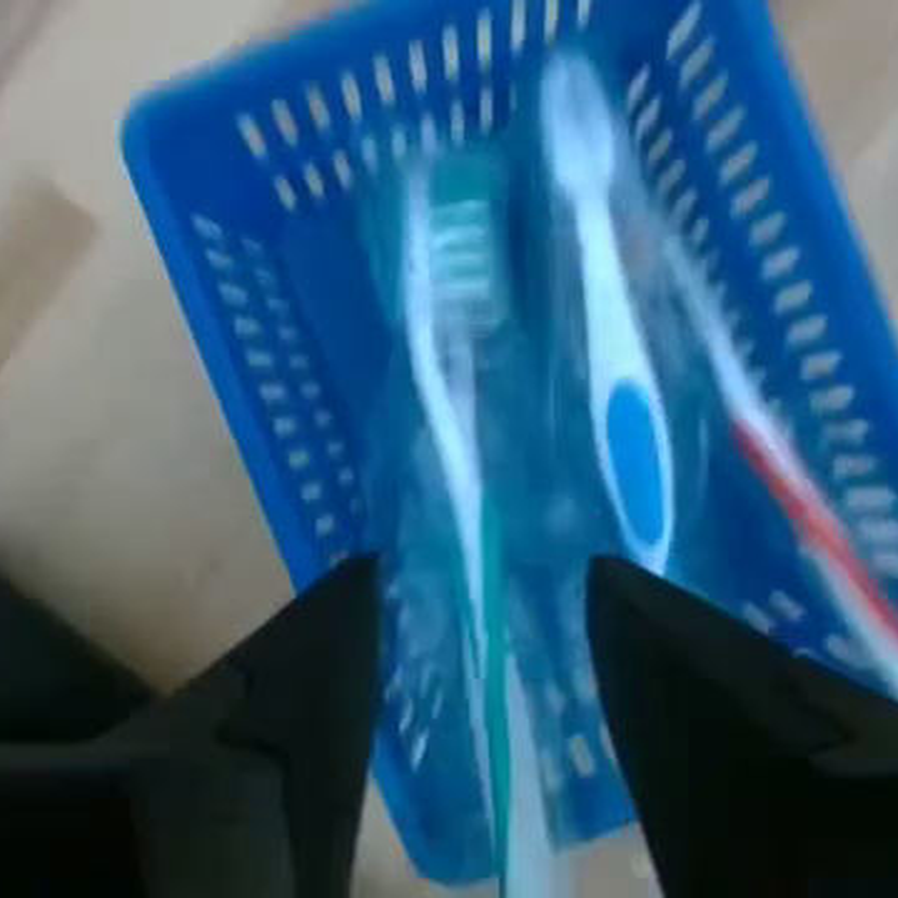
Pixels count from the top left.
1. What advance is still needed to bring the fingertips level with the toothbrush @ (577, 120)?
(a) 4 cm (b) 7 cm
b
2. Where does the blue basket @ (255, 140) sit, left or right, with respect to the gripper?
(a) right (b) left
b
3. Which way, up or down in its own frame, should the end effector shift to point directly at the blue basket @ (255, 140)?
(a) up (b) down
a
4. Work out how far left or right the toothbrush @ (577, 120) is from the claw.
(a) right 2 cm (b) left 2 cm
a
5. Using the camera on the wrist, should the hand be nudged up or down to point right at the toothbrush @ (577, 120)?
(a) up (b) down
a
